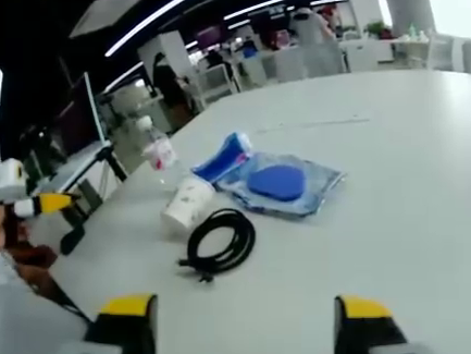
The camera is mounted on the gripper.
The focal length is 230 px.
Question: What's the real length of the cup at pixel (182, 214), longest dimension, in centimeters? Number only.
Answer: 9.8

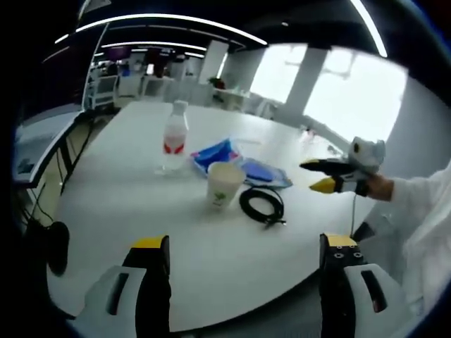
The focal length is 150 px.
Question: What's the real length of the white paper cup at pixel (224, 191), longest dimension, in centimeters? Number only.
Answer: 9.0

